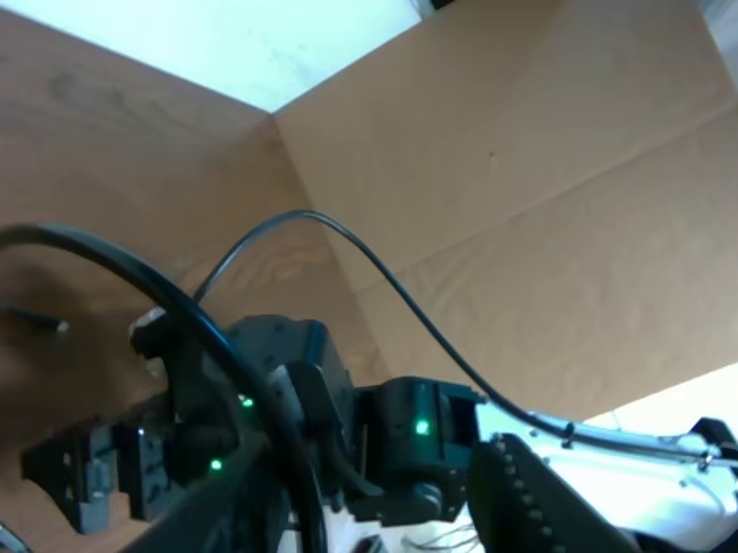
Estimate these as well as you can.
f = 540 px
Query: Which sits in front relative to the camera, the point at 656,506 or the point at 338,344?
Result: The point at 656,506.
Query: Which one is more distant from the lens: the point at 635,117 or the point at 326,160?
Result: The point at 326,160.
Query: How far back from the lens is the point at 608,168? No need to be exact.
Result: Roughly 0.95 metres.
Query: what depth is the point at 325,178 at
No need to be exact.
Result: Roughly 1.10 metres.
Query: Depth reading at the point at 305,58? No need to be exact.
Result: Roughly 0.98 metres.
